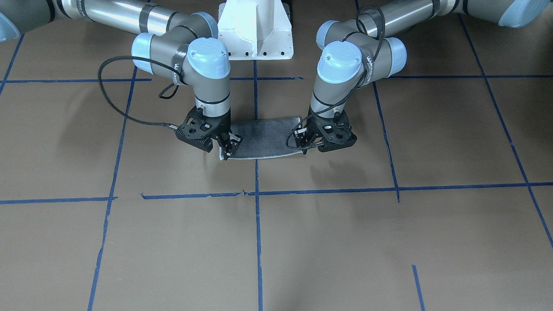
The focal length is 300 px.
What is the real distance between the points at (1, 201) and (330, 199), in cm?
88.2
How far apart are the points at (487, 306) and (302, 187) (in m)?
0.54
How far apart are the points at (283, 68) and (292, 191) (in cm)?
43.9
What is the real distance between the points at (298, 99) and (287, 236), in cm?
43.7
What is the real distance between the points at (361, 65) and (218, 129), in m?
0.34
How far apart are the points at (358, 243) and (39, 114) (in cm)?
101.0
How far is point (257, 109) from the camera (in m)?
0.95
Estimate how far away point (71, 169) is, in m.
0.84
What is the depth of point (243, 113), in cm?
93.6
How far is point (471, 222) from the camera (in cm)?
82.6
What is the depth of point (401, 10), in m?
0.70
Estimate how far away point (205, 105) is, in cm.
62.8
